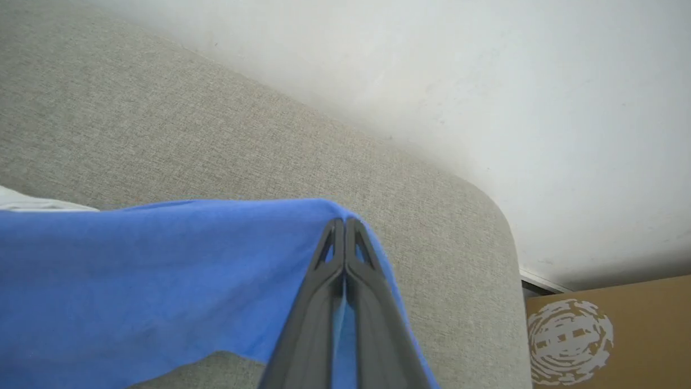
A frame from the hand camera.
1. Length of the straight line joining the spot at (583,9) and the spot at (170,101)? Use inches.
~14.5 inches
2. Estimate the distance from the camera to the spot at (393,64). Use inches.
~12.3 inches
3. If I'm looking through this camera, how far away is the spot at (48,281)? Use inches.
~5.8 inches
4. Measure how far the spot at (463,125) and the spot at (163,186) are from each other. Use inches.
~13.4 inches
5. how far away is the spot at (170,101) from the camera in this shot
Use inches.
~9.1 inches
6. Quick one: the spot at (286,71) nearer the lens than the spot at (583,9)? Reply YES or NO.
NO
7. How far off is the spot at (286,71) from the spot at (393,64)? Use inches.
~5.3 inches
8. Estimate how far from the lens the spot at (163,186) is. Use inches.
~7.7 inches
